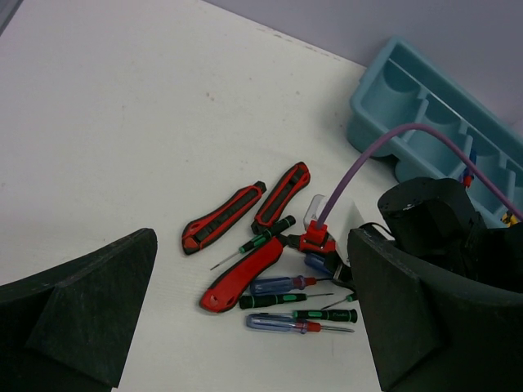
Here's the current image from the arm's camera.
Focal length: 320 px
How far ahead of the fingertips is the screwdriver at pixel (288, 220), measured along the gripper's pointing direction?
About 197 mm.
How far left or right of the fingertips is the screwdriver at pixel (288, 220)?
42 mm right.
